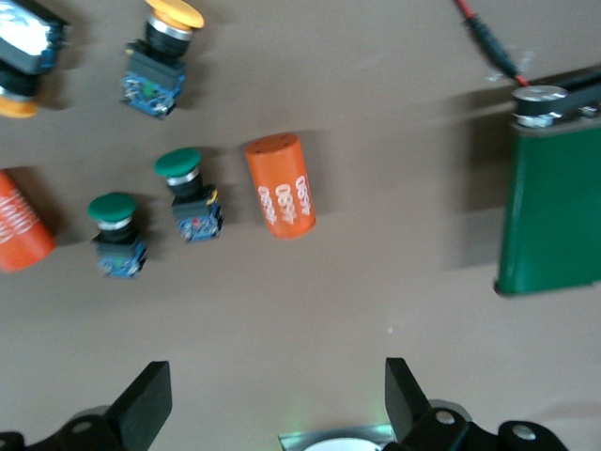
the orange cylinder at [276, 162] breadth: 4.3 cm
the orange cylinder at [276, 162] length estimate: 8.8 cm
